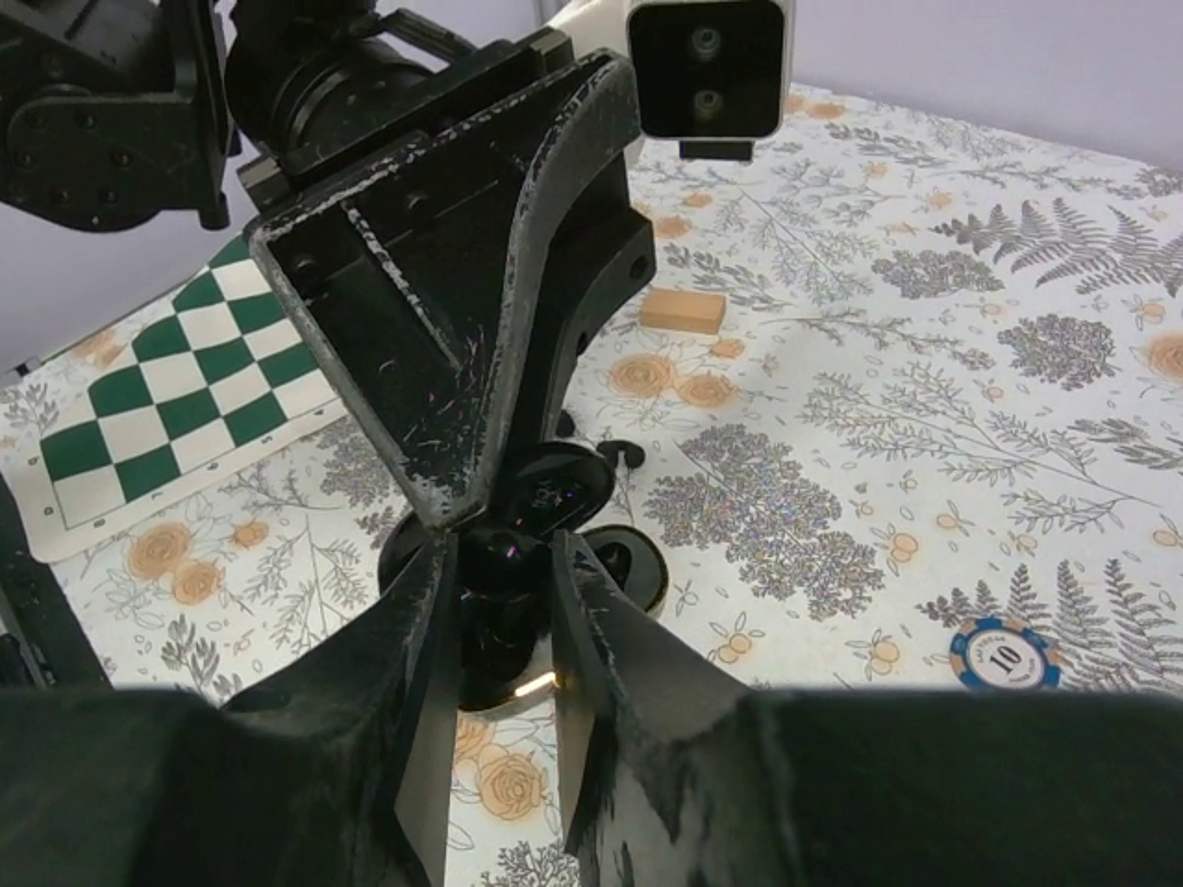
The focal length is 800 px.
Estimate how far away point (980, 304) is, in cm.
47.6
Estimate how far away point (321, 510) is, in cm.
46.2
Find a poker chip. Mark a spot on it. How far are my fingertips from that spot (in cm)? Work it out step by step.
Where the fingertips would meet: at (504, 552), depth ≈ 14.9 cm
Poker chip: at (1006, 658), depth ≈ 32.8 cm
Forward = object depth - fingertip depth = 32.8 - 14.9 = 17.9 cm
Right of the fingertips ≈ 20.6 cm
Down from the fingertips ≈ 6.6 cm
Straight-line distance = sqrt(forward^2 + right^2 + down^2) = sqrt(17.9^2 + 20.6^2 + 6.6^2) = 28.1 cm
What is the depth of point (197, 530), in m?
0.469
